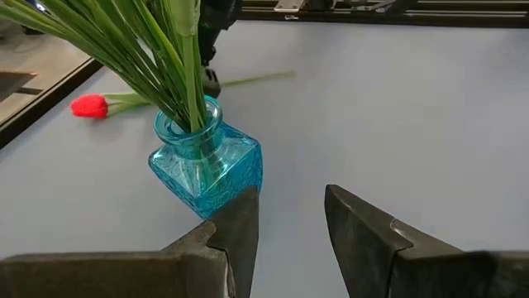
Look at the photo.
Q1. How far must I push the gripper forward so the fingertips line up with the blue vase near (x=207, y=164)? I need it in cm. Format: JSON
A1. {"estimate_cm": 7.5}

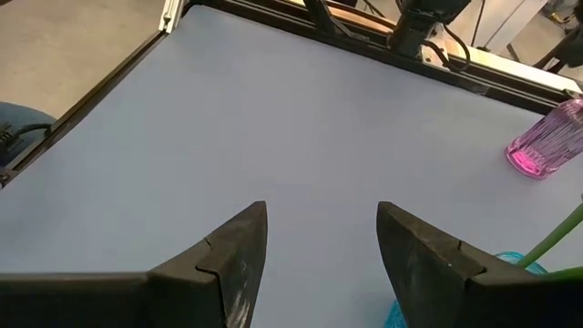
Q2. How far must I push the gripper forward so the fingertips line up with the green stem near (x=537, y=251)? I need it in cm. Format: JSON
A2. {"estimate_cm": 3.3}

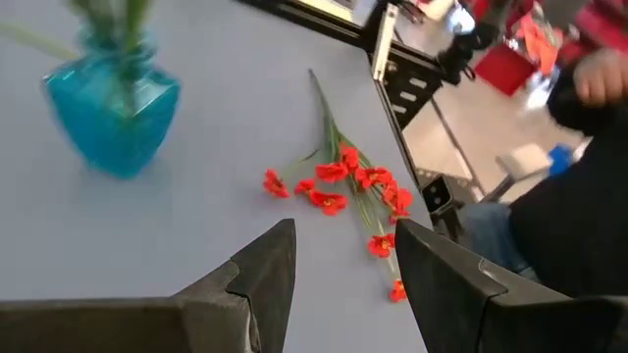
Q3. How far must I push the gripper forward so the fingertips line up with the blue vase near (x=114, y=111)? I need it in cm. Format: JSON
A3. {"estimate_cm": 12.9}

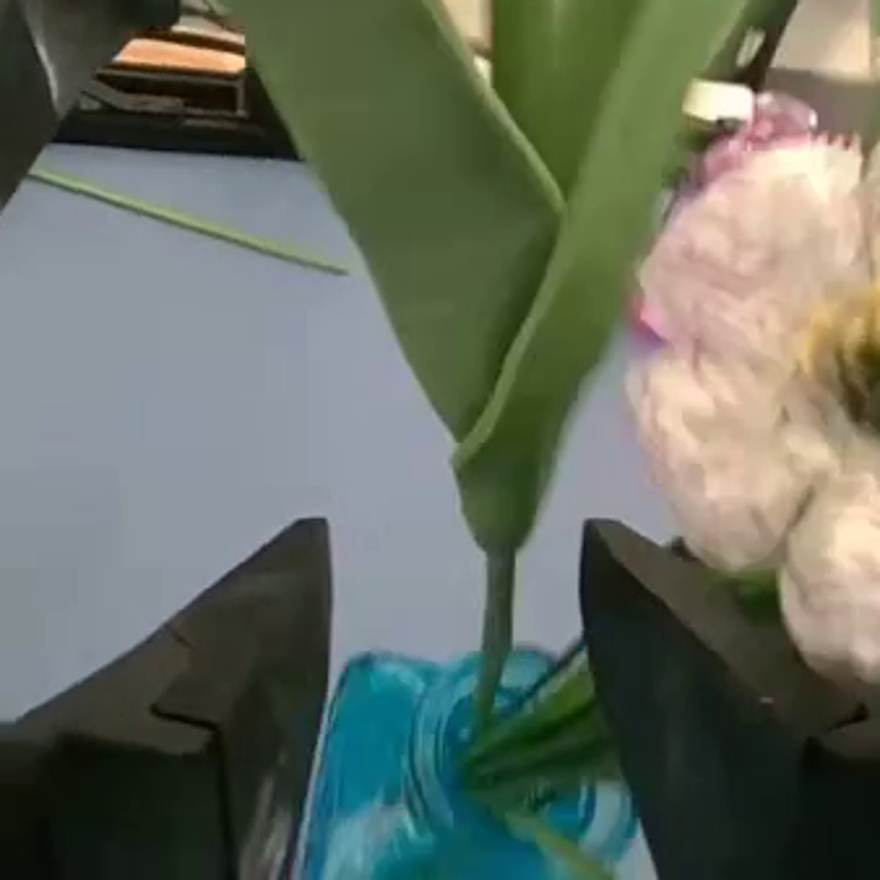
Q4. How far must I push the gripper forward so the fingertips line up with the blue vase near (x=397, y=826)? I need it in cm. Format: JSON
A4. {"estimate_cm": 3.2}

